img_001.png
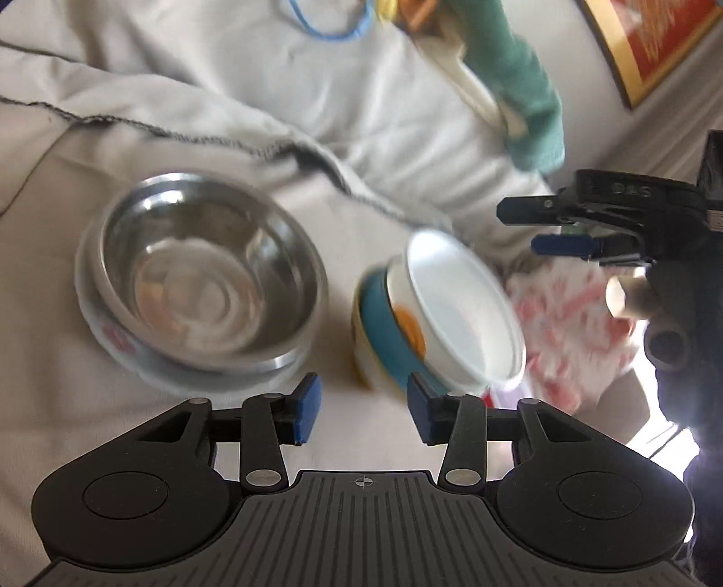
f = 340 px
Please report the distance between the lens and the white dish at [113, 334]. 14.4 cm.
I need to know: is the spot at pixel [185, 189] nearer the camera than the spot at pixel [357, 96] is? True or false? True.
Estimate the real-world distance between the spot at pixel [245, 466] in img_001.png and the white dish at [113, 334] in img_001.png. 13.4 cm.
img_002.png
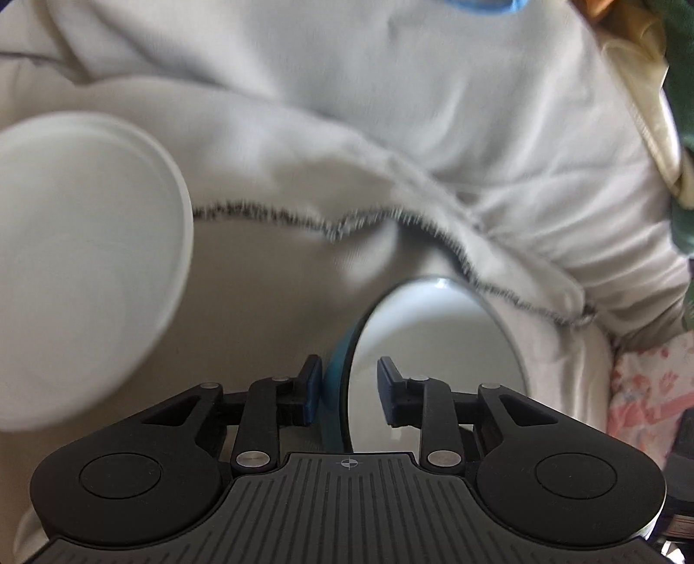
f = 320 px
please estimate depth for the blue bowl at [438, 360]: 19.8 cm.
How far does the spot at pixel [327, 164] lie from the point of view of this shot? 26.7 cm.
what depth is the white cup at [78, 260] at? 15.0 cm.
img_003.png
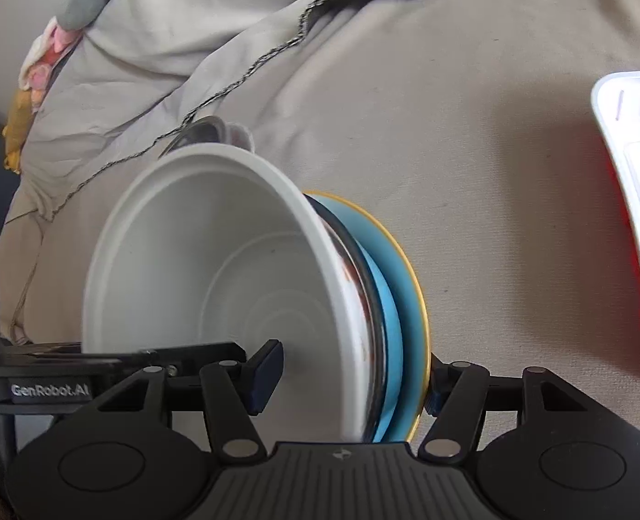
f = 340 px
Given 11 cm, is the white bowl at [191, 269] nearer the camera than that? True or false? False.
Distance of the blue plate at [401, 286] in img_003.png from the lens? 10.1 cm.
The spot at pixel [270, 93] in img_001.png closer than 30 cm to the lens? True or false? False.
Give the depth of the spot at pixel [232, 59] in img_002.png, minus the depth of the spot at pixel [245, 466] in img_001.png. 14.3 cm.
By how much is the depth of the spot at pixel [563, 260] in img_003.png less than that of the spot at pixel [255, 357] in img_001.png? 4.0 cm.
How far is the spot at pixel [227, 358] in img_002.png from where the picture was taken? 17.3 cm.
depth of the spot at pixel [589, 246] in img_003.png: 13.6 cm.
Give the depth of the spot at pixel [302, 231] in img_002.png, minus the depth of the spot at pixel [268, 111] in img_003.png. -10.4 cm.
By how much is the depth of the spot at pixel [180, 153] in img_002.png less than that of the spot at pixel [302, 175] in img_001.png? 24.3 cm.
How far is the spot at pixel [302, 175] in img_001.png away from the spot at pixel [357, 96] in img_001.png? 17.5 cm.
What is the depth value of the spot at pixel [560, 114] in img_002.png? 23.4 cm.
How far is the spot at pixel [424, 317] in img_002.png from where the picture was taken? 19.5 cm.
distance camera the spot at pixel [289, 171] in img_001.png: 43.7 cm.
